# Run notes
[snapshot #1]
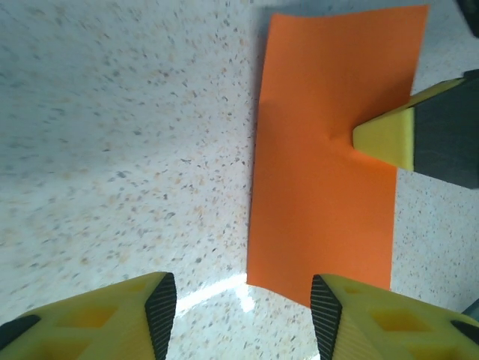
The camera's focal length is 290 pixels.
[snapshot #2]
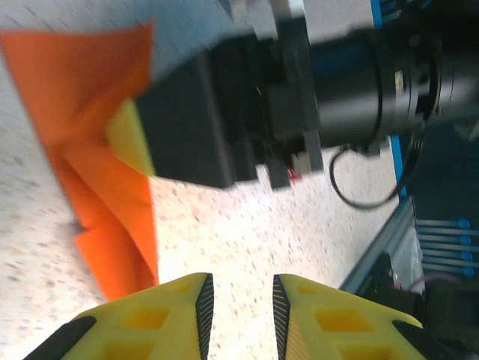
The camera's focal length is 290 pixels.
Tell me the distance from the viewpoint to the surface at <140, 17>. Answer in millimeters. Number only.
180
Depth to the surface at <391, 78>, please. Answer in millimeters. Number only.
124
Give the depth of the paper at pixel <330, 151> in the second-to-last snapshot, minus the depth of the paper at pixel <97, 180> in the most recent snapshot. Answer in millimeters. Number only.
43
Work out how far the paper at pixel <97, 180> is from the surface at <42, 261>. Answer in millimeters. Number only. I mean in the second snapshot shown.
46
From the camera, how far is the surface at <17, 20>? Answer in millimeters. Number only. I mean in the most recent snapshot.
135
